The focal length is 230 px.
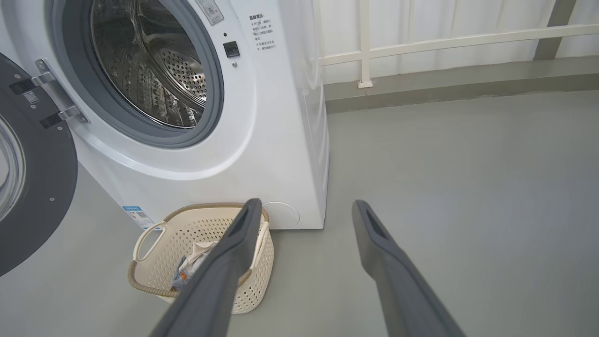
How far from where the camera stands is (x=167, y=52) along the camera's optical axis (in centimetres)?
58.5

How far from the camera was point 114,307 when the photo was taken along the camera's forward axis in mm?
534

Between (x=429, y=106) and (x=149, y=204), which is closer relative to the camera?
(x=149, y=204)

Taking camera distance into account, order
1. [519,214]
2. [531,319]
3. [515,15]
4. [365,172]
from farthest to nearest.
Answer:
[515,15], [365,172], [519,214], [531,319]

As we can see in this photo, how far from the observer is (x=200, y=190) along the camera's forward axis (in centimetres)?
54.2

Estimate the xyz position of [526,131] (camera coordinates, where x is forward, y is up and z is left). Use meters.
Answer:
(0.746, 0.130, -0.769)

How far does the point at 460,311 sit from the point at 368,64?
3.247 feet

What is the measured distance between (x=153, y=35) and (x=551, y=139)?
1.196m

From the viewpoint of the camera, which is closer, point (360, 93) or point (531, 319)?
point (531, 319)

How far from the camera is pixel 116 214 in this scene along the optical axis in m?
0.833

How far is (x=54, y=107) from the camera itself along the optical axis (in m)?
0.420

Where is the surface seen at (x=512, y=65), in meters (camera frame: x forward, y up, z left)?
(1.019, 0.485, -0.994)

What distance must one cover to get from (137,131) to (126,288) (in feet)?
1.341

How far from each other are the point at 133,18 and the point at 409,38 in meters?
1.041

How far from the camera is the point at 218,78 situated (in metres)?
0.383

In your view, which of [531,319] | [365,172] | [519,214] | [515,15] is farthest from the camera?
[515,15]

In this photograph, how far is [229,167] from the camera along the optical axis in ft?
1.583

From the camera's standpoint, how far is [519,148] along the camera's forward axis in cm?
69.3

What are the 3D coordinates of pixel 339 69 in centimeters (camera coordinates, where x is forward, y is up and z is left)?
(114.1, 50.2, -20.3)

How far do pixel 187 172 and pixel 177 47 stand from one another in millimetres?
334

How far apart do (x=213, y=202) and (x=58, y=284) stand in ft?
1.799

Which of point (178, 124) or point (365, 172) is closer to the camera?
point (178, 124)

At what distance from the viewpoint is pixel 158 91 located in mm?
560
